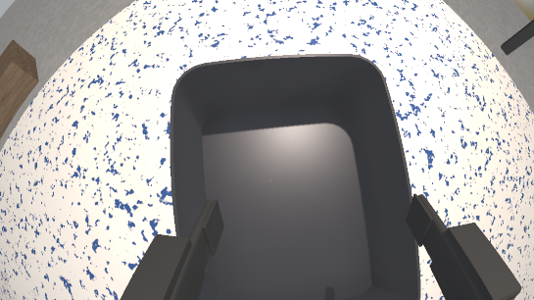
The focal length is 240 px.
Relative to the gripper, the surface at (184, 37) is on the left.
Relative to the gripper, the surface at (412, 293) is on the right.
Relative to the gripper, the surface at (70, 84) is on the left.
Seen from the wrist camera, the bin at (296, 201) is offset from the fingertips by 0.9 cm to the left.
